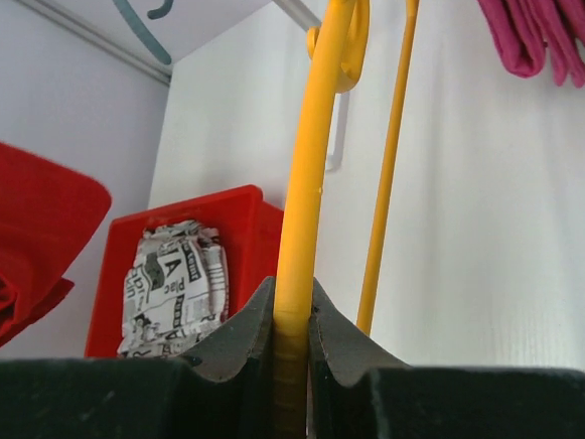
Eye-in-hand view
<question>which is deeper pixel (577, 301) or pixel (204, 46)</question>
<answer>Pixel (204, 46).</answer>
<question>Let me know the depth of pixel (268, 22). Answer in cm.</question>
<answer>~76.0 centimetres.</answer>
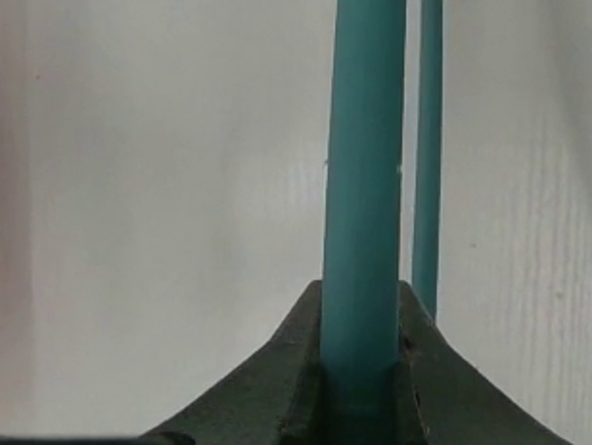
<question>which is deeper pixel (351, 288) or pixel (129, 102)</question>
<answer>Pixel (129, 102).</answer>
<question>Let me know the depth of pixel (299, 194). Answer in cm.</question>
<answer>~33.1 centimetres.</answer>
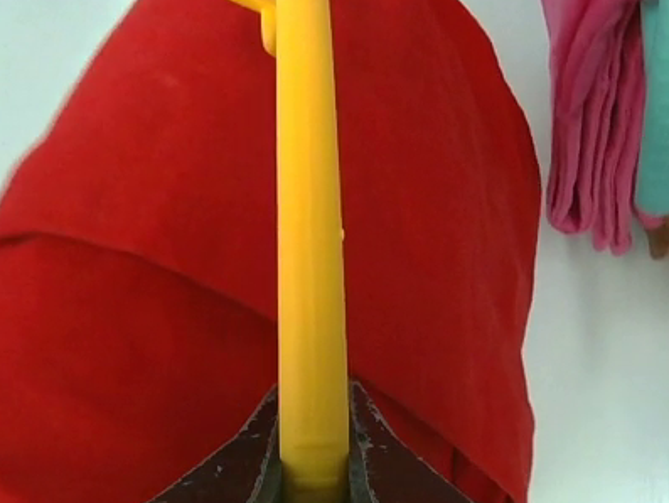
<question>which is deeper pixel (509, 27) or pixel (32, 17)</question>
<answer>Pixel (32, 17).</answer>
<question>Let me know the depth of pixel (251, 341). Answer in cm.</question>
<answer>~15.3 centimetres.</answer>
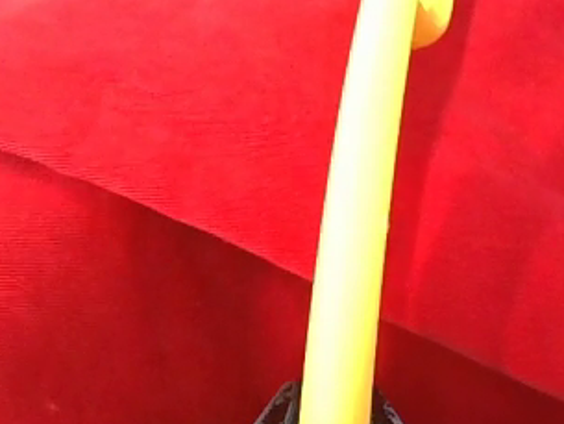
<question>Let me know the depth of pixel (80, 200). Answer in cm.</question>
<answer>~14.7 centimetres.</answer>
